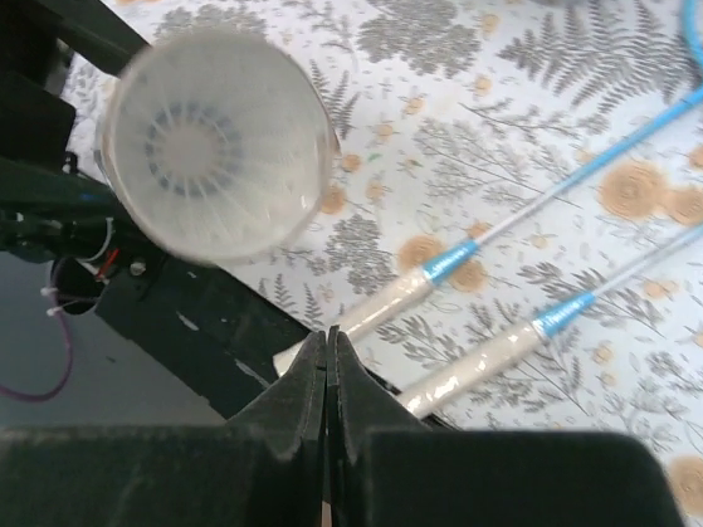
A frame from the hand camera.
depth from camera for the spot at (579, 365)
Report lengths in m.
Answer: 0.387
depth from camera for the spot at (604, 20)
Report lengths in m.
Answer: 0.419
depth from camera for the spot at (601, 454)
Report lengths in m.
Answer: 0.033
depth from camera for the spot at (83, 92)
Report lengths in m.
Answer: 0.611
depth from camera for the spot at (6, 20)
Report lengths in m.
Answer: 0.199
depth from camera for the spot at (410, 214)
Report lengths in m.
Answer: 0.449
